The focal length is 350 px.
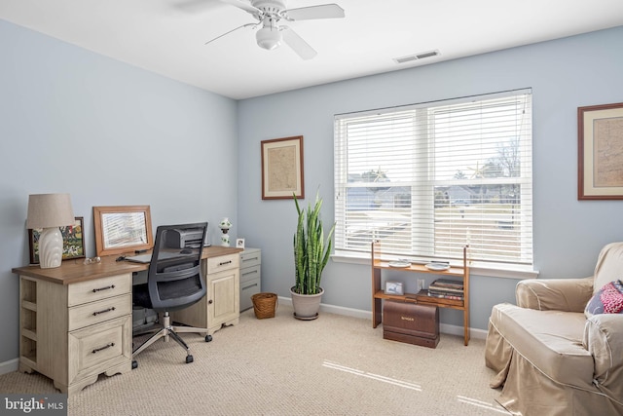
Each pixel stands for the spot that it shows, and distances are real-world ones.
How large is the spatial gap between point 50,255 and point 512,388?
325 centimetres

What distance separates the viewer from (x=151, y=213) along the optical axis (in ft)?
11.8

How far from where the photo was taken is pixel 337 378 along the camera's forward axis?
249 cm

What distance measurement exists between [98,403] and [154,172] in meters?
2.14

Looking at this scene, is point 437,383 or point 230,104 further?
point 230,104

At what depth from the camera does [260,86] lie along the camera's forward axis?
405 cm

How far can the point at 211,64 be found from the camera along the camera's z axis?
3395 millimetres

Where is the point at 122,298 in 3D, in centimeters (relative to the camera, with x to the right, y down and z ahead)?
(-138, 66, 258)

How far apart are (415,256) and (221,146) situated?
2651 millimetres

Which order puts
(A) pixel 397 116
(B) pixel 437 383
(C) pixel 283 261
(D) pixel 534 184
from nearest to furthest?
(B) pixel 437 383
(D) pixel 534 184
(A) pixel 397 116
(C) pixel 283 261

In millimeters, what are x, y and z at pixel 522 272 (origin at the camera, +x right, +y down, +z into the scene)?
(1769, 539, 2961)

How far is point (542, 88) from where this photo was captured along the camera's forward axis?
292 cm

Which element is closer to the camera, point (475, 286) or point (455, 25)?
point (455, 25)

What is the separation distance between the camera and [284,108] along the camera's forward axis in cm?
427

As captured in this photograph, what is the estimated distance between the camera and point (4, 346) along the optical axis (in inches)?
101

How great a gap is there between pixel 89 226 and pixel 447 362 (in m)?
3.15

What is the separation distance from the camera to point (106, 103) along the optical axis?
319 cm

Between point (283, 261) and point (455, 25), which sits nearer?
point (455, 25)

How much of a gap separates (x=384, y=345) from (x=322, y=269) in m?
1.09

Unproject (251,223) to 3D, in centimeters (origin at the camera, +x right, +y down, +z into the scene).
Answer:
(-77, 20, 454)

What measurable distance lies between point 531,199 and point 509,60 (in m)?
1.20

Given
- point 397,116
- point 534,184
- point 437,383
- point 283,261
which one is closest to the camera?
point 437,383

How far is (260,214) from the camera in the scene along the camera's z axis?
4.47 meters
